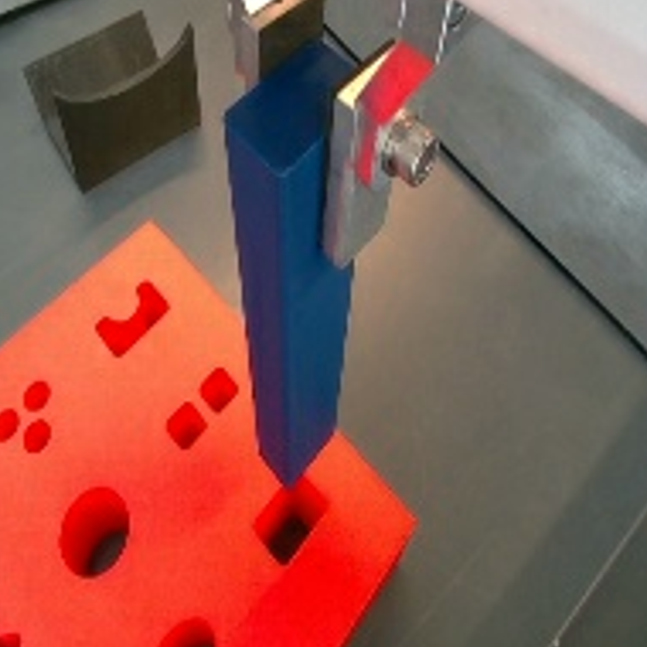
Q: Could you tell me how far apart the spot at pixel (434, 83) and the spot at pixel (141, 114) really are in cm?
A: Estimated: 26.4 centimetres.
Q: which one is more distant the spot at pixel (287, 543) or the spot at pixel (509, 423)
A: I'd go with the spot at pixel (509, 423).
Q: What distance is the spot at pixel (209, 444) from the camera at in cm?
A: Looks like 29.4 centimetres.
